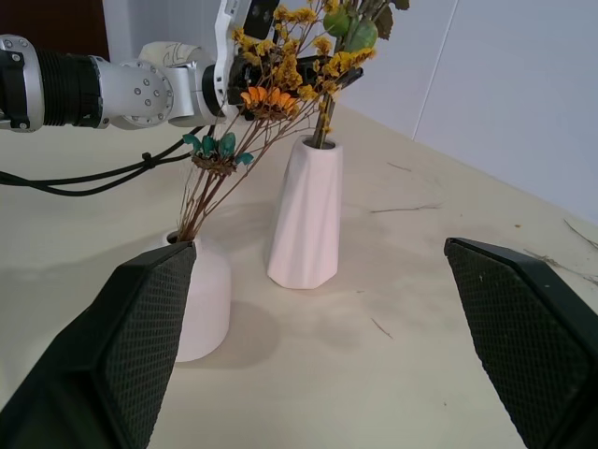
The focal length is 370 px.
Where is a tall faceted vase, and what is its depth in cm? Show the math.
Pixel: (306, 215)
Endpoints: (301, 288), (309, 135)
Size in pixels = sqrt((309 - 301)^2 + (288 - 135)^2) = 153 px
Real size: about 14.8 cm
Distance from the camera = focal length * real size / size in pixels = 370 * 14.8 / 153 = 35.8 cm
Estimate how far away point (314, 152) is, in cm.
31.2
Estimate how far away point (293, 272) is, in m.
0.360
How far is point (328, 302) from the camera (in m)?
0.367
